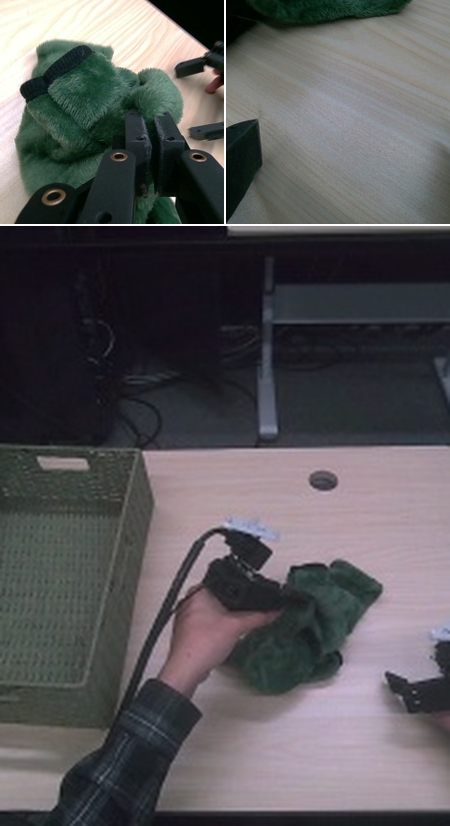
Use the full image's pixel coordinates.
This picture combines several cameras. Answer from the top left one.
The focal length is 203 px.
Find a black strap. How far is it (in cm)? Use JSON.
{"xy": [56, 74], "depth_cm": 12.3}
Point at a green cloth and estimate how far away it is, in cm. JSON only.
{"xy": [84, 106], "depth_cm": 12.2}
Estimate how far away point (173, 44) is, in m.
0.342
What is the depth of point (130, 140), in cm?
7.9
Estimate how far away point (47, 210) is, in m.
0.052
